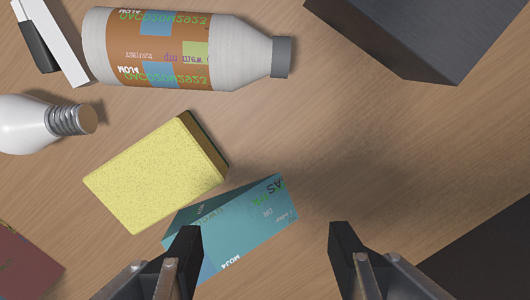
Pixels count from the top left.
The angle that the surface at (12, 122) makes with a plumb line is 54°.
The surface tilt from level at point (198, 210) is 90°.
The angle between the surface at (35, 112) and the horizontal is 47°.
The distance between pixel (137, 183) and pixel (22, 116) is 9 cm.
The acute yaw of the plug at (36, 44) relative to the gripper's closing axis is 80°.
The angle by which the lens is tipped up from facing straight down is 18°.
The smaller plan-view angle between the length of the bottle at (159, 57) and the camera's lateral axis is 3°.
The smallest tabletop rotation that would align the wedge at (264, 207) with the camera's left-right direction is 22°.
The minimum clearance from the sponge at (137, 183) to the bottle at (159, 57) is 2 cm.
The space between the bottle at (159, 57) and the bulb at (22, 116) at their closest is 3 cm.
